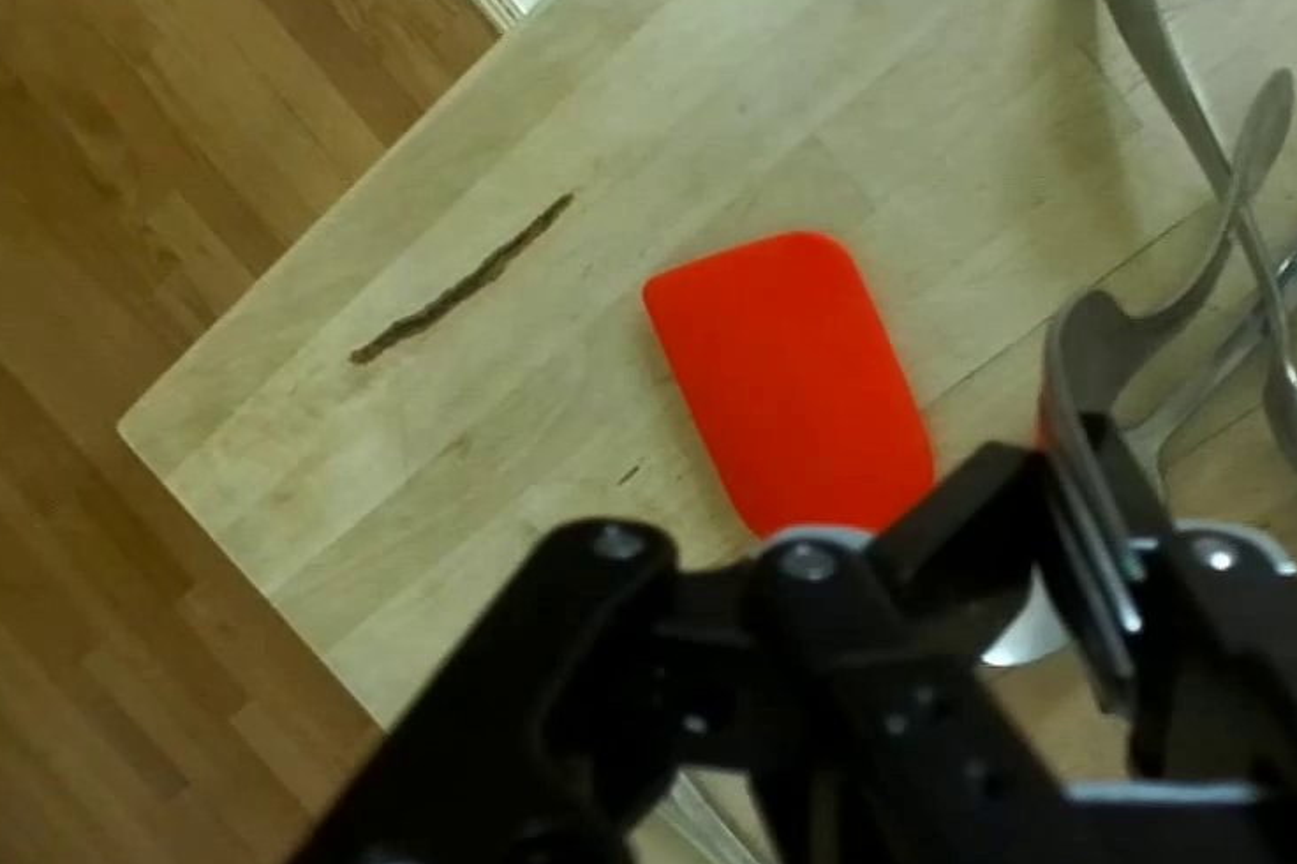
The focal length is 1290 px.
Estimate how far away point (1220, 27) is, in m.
0.285
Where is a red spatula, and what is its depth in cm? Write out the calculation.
Position in the image: (795, 385)
Edge pixels: (698, 433), (895, 347)
Size in pixels = sqrt((895 - 698)**2 + (433 - 347)**2) = 215 px
Actual size ~ 5.6 cm
Distance = focal length * actual size / size in pixels = 1290 * 5.6 / 215 = 33.6 cm
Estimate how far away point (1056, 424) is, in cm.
16.4
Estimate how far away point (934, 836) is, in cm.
8.6
